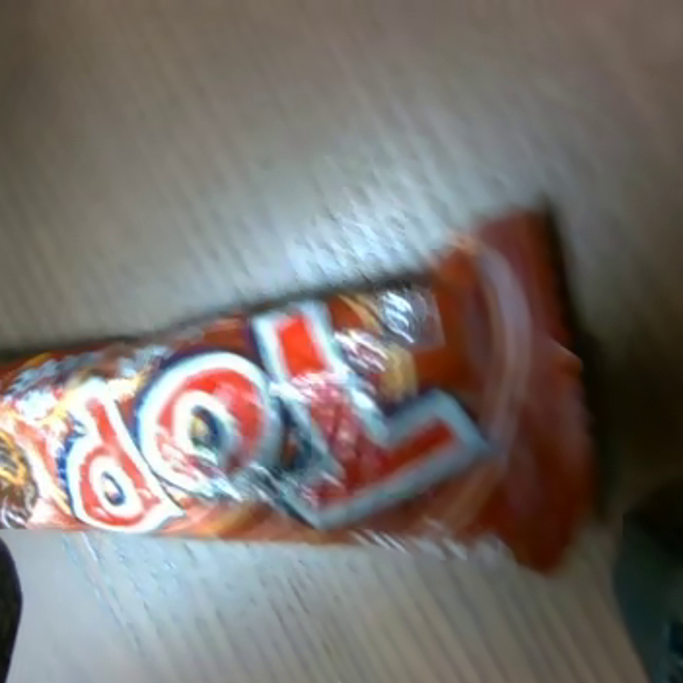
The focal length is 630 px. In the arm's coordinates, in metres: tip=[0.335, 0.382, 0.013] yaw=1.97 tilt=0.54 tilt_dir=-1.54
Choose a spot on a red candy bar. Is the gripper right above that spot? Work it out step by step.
Red candy bar: at (253, 438)
Spot straight below the gripper: (331, 551)
Offset right in the picture ≈ -0.013 m
Offset up in the picture ≈ 0.018 m
Picture right, in the arm's axes = (cos(yaw), sin(yaw)) = (cos(1.97), sin(1.97)) = (-0.389, 0.921)
Picture up, in the arm's axes = (-sin(yaw), cos(yaw)) = (-0.921, -0.389)
Move = offset right × picture right + offset up × picture up = -0.013 × (-0.389, 0.921) + 0.018 × (-0.921, -0.389) = (-0.012, -0.019) m
Goal = tip + move = (0.335, 0.382) + (-0.012, -0.019) = (0.323, 0.363) m
Length of the move = √((-0.012)² + (-0.019)²) = 0.022 m
Lined up (within 0.02 m)? 0.022 ≥ 0.02, so no
